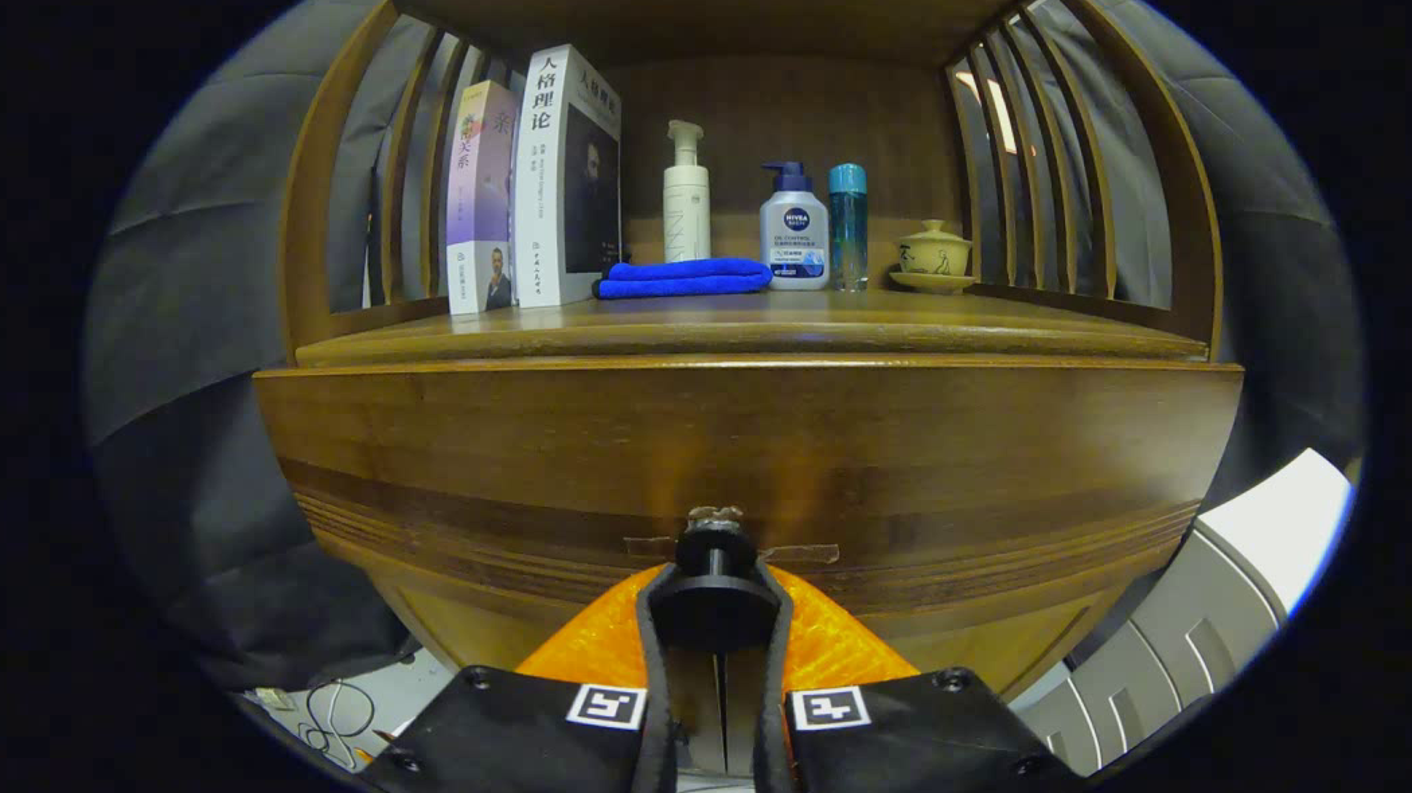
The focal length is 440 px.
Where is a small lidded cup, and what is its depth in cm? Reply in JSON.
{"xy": [935, 253], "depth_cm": 35.8}
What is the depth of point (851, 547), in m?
0.159
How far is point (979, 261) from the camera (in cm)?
40.9
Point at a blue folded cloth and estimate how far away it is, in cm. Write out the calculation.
Location: (683, 278)
Endpoints: (597, 282), (771, 273)
Apparent size = √((771 - 597)² + (282 - 273)²) = 174 px
Actual size ≈ 13.5 cm
Depth = focal length × actual size / apparent size = 440 × 13.5 / 174 = 34.1 cm
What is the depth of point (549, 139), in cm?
24.7
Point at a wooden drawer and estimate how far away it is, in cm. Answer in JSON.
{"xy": [744, 463], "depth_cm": 15.2}
